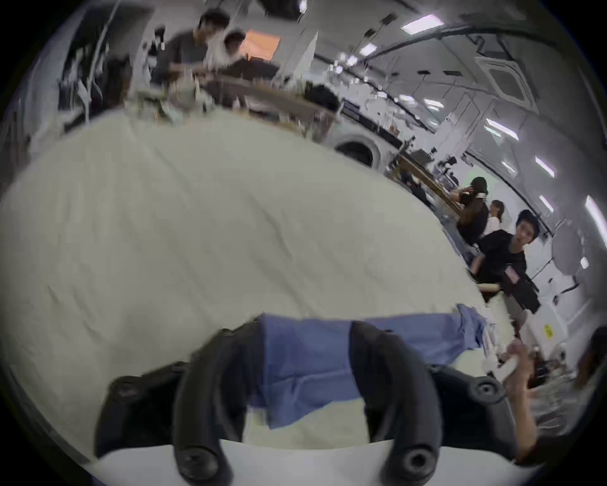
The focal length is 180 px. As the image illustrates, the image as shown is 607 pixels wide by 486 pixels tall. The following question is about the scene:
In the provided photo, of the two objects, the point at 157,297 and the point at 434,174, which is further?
the point at 434,174

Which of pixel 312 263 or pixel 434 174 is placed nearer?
pixel 312 263

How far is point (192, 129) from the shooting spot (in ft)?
1.180

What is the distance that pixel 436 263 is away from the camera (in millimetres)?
493

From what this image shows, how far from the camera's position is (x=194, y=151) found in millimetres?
299

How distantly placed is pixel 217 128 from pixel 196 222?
0.411m

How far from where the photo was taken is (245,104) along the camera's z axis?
1.401 metres

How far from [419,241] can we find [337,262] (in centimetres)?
42.7

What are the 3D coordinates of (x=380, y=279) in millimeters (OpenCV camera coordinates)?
(137, 64, 298)

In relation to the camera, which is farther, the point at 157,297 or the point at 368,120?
the point at 368,120

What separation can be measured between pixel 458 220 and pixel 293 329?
1.914 metres

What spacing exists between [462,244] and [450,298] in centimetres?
134.0

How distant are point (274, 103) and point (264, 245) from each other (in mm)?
1276

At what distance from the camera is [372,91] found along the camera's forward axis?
16.870ft

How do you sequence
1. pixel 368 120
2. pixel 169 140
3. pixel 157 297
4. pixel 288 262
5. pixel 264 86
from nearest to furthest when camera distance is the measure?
pixel 157 297 → pixel 288 262 → pixel 169 140 → pixel 264 86 → pixel 368 120

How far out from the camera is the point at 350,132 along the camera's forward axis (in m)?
1.088

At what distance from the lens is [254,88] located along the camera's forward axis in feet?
2.887

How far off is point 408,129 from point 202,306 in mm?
8742

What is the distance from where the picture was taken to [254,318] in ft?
0.540

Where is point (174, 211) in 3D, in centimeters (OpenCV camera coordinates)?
(-16.8, -4.2, 19.5)

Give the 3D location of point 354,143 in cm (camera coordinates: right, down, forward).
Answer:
(37.5, -73.9, 116.3)

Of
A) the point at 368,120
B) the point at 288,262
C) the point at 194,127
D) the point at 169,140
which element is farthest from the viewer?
the point at 368,120

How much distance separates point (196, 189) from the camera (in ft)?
0.776
